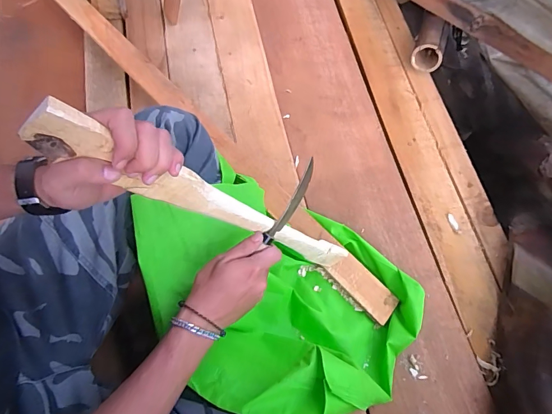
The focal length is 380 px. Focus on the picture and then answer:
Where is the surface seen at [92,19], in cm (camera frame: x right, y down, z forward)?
(-41.2, -41.9, 84.1)

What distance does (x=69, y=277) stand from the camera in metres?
0.501

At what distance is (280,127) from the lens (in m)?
0.798

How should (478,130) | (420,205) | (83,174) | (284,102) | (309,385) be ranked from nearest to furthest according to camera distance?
(83,174) → (309,385) → (420,205) → (284,102) → (478,130)

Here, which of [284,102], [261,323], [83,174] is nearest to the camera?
[83,174]

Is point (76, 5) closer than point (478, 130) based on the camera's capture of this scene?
Yes

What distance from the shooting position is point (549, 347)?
22.30 inches

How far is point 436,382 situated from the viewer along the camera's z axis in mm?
612

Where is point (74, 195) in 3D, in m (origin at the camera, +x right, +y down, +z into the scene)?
(-0.167, -0.010, 0.311)

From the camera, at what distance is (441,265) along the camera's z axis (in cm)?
70.2

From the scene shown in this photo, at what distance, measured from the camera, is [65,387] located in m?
0.448

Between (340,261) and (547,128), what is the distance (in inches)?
19.74

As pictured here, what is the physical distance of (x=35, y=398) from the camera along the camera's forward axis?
42.7 centimetres

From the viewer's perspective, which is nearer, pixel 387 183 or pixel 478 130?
pixel 387 183

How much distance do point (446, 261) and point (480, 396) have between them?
0.227 metres

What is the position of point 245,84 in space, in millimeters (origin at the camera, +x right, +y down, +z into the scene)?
(-67, -274, 844)

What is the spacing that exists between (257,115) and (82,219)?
1.414 ft

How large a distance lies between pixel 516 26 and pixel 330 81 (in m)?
0.385

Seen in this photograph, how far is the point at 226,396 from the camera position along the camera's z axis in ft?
1.465

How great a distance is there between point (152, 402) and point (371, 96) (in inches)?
28.64

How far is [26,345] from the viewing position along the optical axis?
17.97 inches

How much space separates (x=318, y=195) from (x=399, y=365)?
1.114 ft

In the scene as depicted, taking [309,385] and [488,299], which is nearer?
[309,385]
